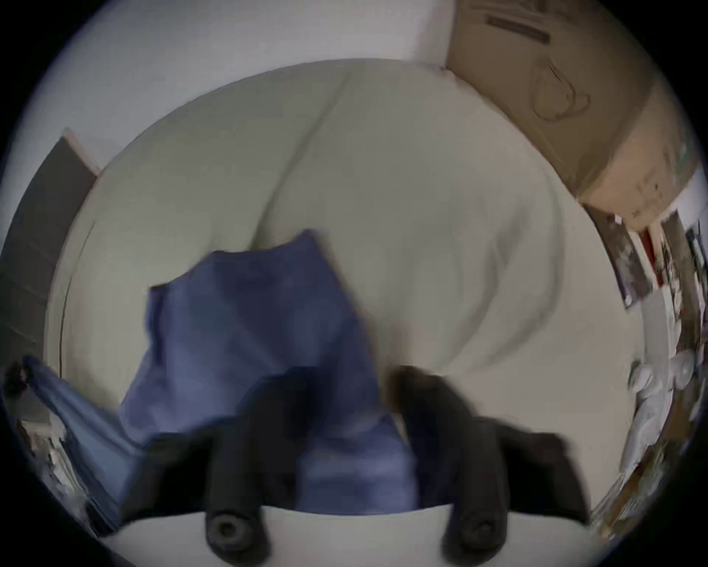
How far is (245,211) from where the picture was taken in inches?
5.59

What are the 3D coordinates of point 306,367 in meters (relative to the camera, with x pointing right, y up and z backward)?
(-0.025, -0.045, -0.106)

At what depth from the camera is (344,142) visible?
0.17 meters

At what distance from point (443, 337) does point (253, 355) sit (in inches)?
4.26

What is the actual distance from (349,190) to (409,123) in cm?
13.6

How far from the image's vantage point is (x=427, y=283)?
12.2 cm

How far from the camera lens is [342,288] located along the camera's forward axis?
0.12m

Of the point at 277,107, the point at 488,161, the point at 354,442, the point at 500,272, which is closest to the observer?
the point at 354,442

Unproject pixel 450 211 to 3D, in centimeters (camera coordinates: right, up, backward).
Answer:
(7.2, 5.4, -14.1)

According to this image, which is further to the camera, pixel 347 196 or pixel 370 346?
pixel 347 196

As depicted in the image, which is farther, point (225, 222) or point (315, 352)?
point (225, 222)

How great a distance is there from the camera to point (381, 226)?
0.442ft

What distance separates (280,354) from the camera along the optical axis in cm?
10.7

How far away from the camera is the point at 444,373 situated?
4.10 inches

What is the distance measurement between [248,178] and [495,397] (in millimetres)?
250

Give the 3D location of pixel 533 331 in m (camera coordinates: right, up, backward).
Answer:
(0.127, -0.034, -0.110)

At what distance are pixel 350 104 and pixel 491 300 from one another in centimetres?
27.3

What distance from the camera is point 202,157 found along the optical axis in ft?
0.59

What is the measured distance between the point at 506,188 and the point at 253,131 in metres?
0.28

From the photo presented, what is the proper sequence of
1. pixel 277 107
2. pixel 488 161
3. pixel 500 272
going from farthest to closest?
pixel 277 107
pixel 488 161
pixel 500 272

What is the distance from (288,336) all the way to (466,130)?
0.29m

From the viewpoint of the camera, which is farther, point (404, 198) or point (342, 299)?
point (404, 198)

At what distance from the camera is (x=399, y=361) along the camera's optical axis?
10.7 cm
